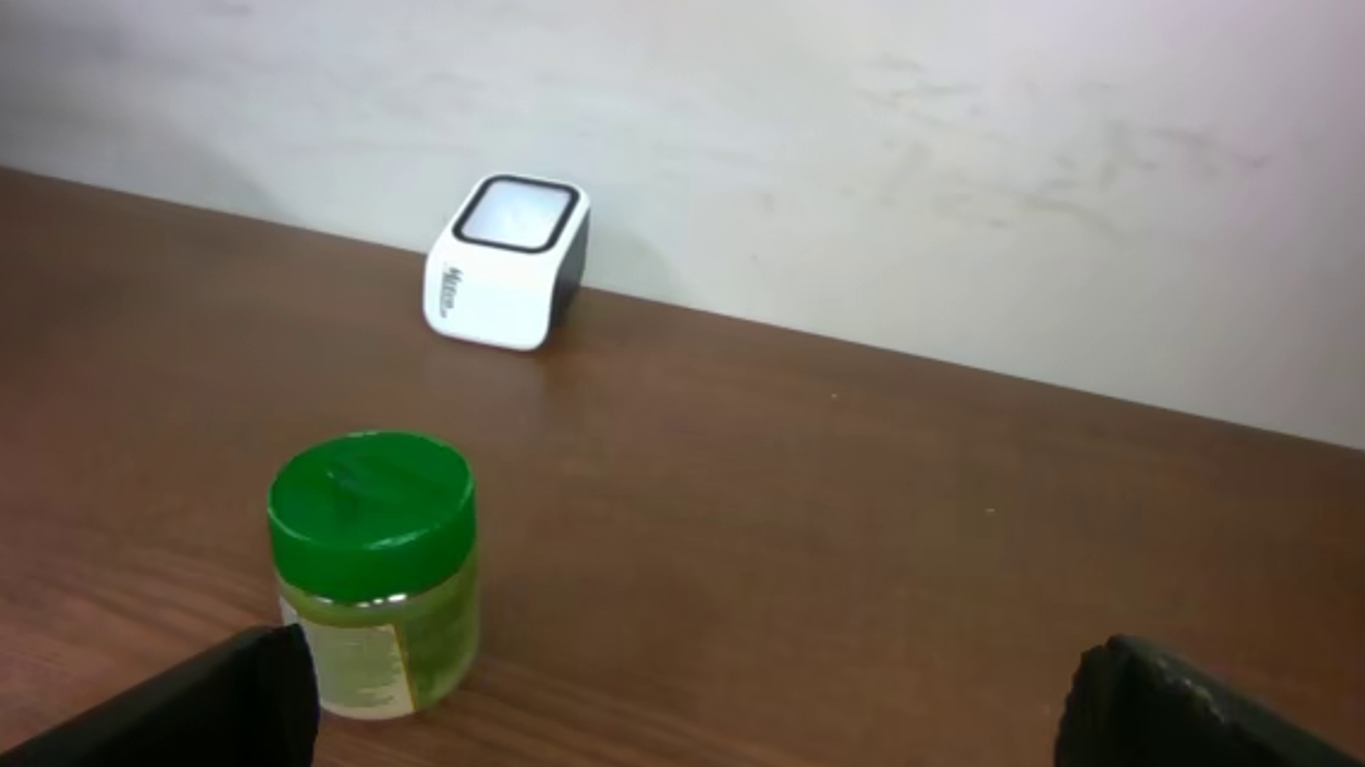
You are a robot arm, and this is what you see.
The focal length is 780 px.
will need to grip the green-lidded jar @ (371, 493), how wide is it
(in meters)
0.060
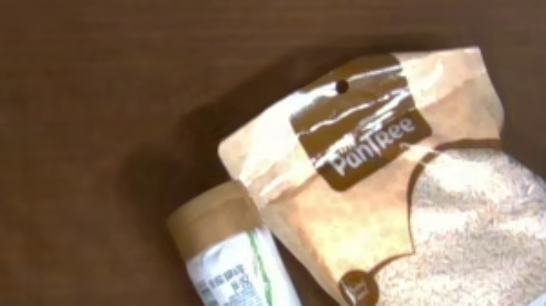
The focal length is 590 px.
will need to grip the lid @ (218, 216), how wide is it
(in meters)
0.025
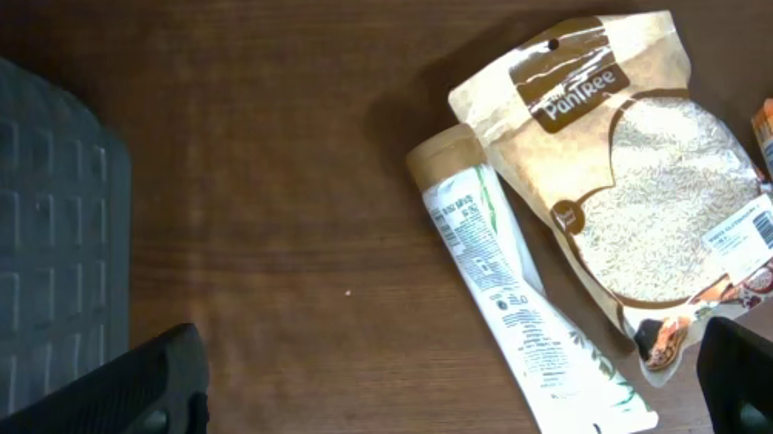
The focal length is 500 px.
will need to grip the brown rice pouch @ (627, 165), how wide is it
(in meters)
0.132
